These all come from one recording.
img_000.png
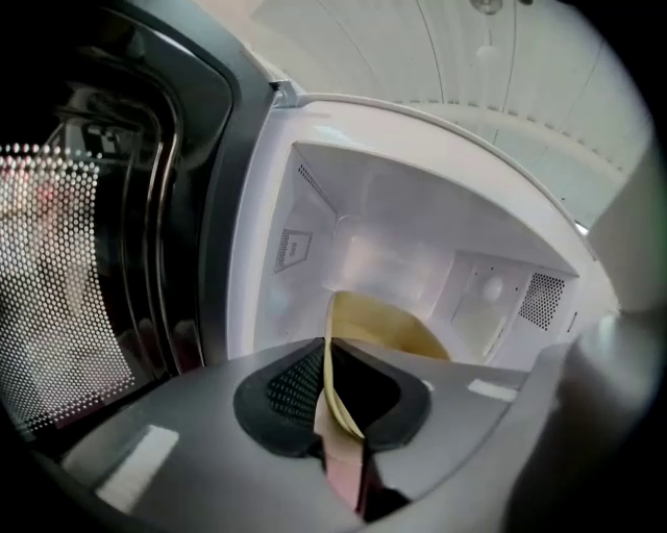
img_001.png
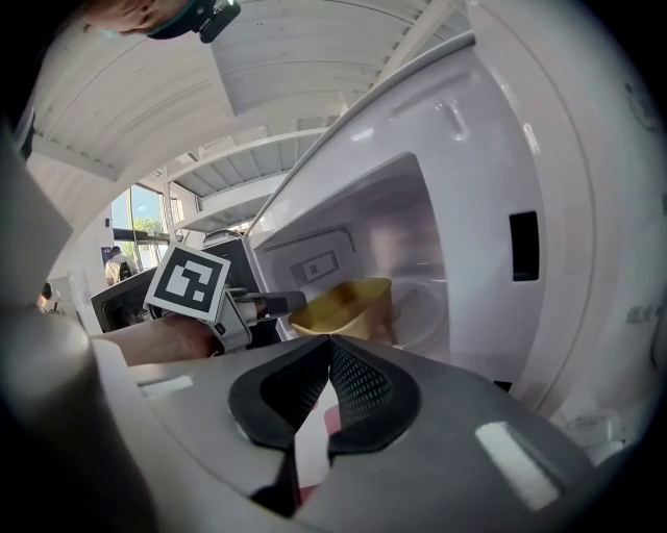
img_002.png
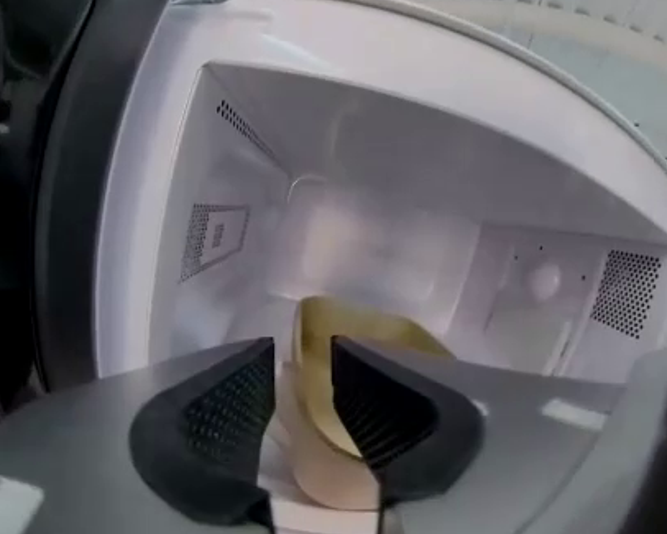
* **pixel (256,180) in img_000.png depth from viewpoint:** 7.5 centimeters
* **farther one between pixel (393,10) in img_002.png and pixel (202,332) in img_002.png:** pixel (202,332) in img_002.png
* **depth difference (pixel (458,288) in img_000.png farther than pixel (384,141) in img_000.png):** 19.6 centimeters
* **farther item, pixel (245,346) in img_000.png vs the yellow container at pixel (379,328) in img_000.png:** the yellow container at pixel (379,328) in img_000.png
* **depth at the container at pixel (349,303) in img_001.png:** 30.0 centimeters
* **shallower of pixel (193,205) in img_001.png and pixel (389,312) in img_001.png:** pixel (389,312) in img_001.png
